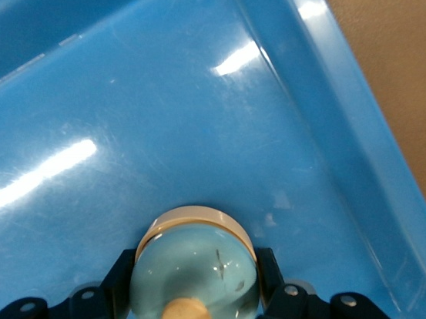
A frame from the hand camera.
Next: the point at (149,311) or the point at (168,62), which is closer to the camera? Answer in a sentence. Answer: Between the point at (149,311) and the point at (168,62), the one closer to the camera is the point at (149,311).
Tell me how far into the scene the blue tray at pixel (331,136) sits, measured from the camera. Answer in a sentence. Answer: The distance from the camera to the blue tray at pixel (331,136) is 0.135 m.
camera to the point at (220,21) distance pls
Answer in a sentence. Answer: Along the camera's viewing axis, the point at (220,21) is 0.143 m out.
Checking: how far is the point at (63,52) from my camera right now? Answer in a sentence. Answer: The camera sees the point at (63,52) at a depth of 0.146 m.
